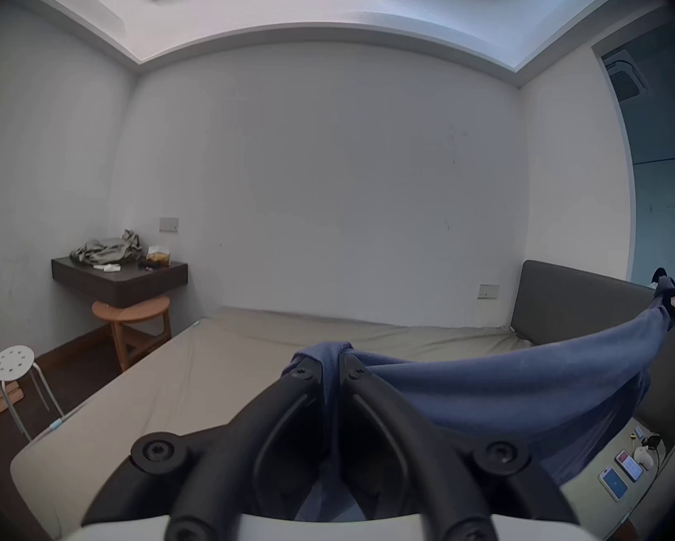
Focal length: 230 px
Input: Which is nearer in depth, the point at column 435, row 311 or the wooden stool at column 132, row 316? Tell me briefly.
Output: The wooden stool at column 132, row 316 is nearer the lens.
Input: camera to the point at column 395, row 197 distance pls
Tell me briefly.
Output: I'd say 4.2 feet.
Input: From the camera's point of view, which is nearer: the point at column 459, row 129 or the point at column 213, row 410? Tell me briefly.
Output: The nearer one is the point at column 213, row 410.
